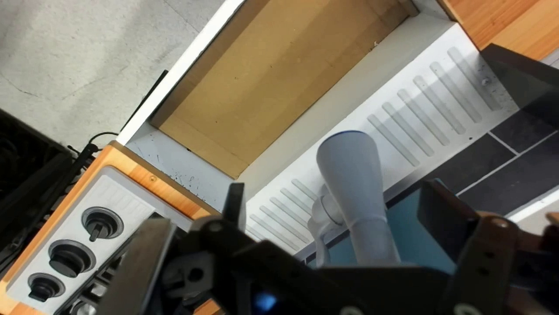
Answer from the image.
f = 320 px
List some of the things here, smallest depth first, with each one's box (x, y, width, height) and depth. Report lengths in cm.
gray plastic faucet: [308, 131, 92, 135], 31.1 cm
black stove knob: [84, 212, 35, 30], 36.9 cm
black stove knob: [49, 242, 45, 36], 39.8 cm
black stove knob: [28, 274, 36, 28], 42.5 cm

